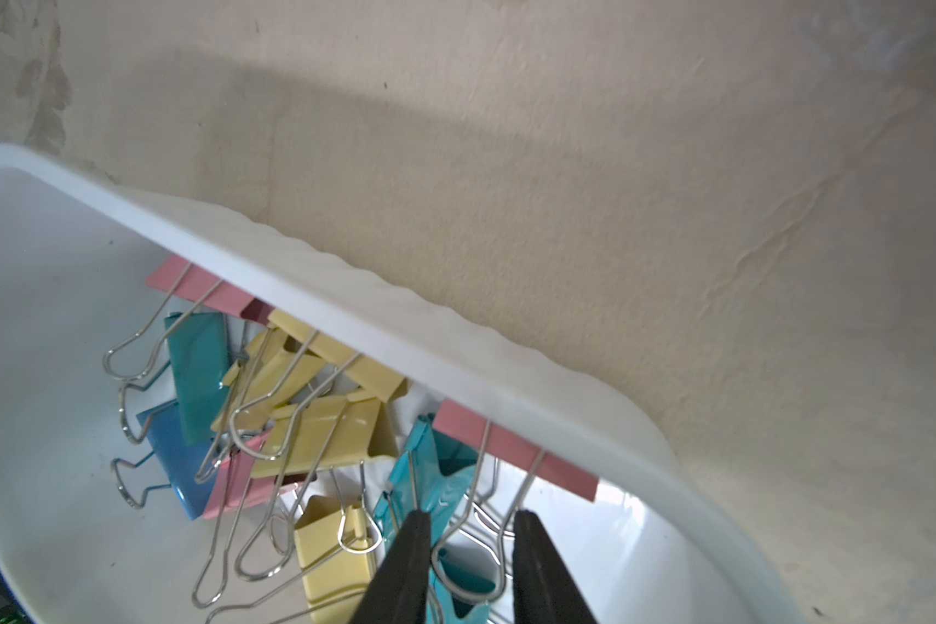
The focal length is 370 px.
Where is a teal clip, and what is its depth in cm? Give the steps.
Location: (198, 343)
Edge pixels: (193, 314), (210, 440)
Span in the image = sqrt((210 - 193)^2 + (440 - 314)^2) = 127 px
Actual span: about 5.1 cm
Depth = focal length * actual span / span in the image = 370 * 5.1 / 127 = 14.9 cm
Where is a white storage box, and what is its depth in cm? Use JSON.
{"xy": [59, 240], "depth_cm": 13.2}
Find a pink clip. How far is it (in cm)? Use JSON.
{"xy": [227, 299], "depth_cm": 14.0}
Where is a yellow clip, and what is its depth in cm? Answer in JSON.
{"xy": [369, 373], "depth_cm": 12.5}
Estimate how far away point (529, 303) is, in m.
0.122
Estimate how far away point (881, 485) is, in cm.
9.8
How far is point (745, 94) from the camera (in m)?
0.094
